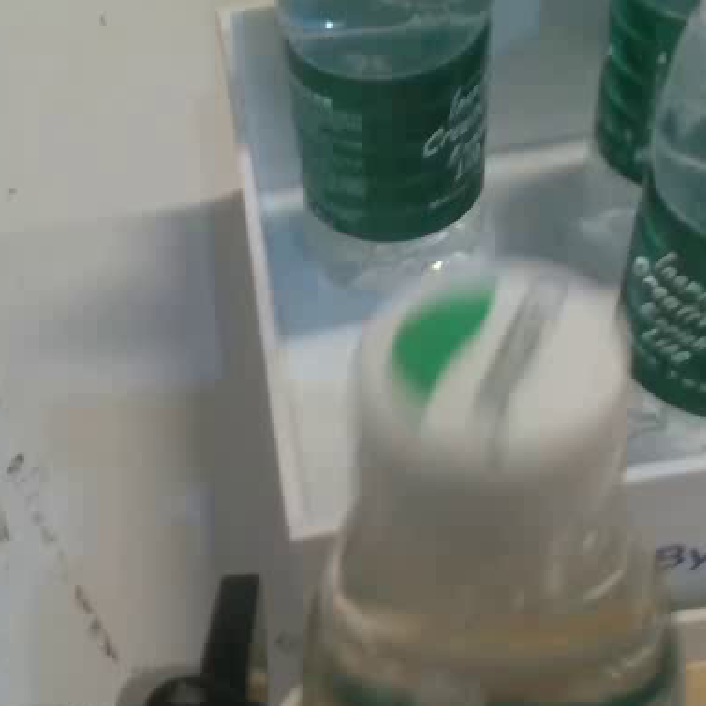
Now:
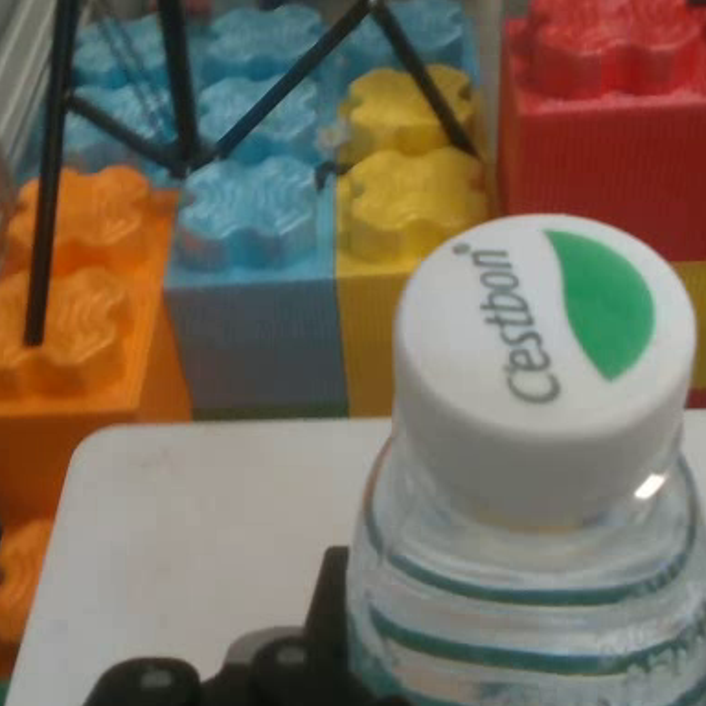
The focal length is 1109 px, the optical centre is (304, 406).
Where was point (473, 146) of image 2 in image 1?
out of view
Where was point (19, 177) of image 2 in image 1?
out of view
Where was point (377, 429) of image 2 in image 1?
out of view
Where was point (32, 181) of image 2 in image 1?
out of view
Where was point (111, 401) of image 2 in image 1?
out of view
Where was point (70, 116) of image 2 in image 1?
out of view
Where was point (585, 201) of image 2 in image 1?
out of view
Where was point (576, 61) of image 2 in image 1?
out of view
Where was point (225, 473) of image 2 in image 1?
out of view
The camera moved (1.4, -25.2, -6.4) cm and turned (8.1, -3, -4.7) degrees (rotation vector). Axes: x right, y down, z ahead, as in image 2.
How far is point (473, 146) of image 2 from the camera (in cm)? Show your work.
Match in image 1: out of view, so can't triangulate
Estimated depth ≈ 101.0 cm
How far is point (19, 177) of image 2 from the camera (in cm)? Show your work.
Match in image 1: out of view, so can't triangulate
Estimated depth ≈ 105.3 cm
